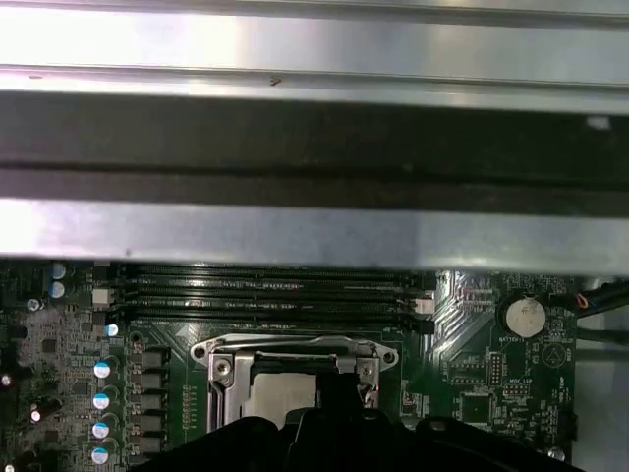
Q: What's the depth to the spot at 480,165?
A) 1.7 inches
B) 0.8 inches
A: A
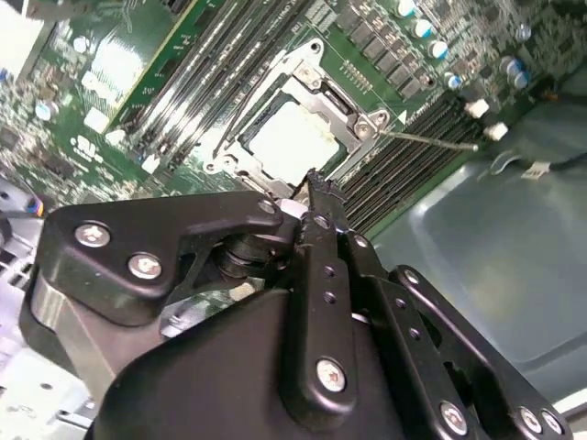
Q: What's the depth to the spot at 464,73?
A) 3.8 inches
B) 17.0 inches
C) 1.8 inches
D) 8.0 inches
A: D
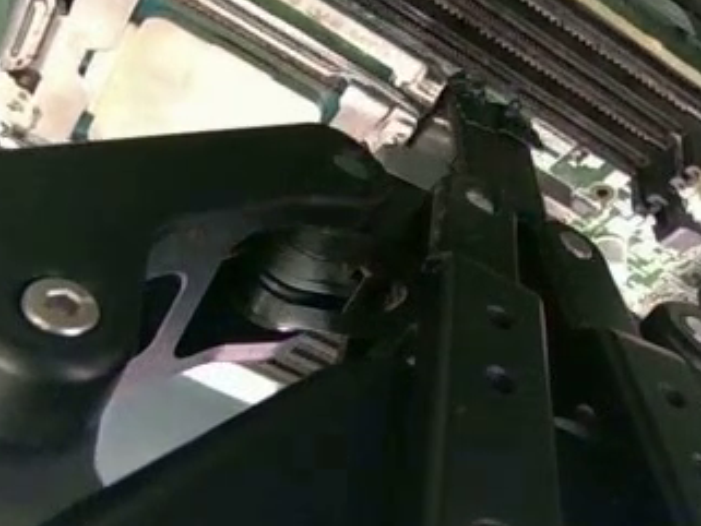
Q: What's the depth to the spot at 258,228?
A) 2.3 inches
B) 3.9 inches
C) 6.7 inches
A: B
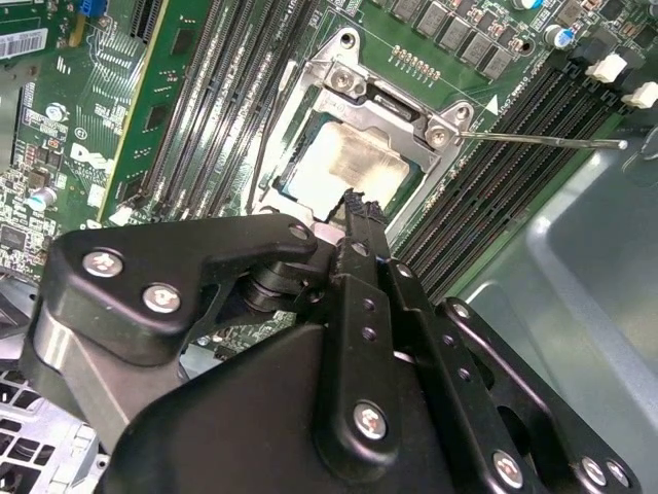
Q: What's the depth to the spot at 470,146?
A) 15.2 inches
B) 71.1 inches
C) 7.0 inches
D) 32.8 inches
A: C
